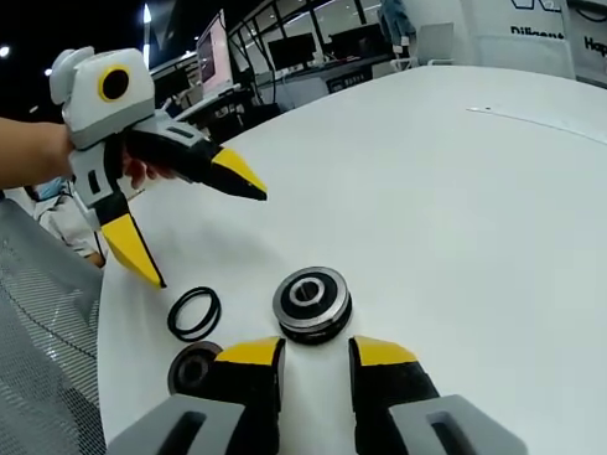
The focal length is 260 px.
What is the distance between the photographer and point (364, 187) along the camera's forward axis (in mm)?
243

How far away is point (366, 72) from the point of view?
1884 mm

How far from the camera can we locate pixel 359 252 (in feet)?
0.584

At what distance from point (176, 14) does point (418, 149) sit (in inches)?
29.09

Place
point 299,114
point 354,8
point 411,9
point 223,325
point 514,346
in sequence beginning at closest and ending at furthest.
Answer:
point 514,346
point 223,325
point 299,114
point 411,9
point 354,8

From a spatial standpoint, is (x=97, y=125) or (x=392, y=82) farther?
(x=392, y=82)

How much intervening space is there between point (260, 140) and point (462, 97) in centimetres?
41.9

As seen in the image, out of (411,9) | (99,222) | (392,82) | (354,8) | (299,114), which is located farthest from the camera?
(354,8)

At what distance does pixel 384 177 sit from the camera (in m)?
0.245

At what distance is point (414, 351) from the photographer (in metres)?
0.110

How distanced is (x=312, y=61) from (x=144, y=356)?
2645 millimetres

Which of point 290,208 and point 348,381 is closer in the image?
point 348,381

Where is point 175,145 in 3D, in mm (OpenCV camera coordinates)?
(-100, -62, 179)

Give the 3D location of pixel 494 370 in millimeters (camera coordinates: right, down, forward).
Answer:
(87, 67, 84)

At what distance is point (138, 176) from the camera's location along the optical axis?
22.5 cm

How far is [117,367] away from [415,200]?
0.282 metres

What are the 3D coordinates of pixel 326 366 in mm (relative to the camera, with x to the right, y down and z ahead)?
(11, 71, 120)

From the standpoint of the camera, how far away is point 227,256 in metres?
0.223

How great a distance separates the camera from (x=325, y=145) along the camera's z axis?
1.205 ft

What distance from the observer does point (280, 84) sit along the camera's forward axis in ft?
7.026

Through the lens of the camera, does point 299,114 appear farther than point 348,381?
Yes

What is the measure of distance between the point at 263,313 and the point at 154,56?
4.808m

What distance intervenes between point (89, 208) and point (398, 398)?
18.0 cm
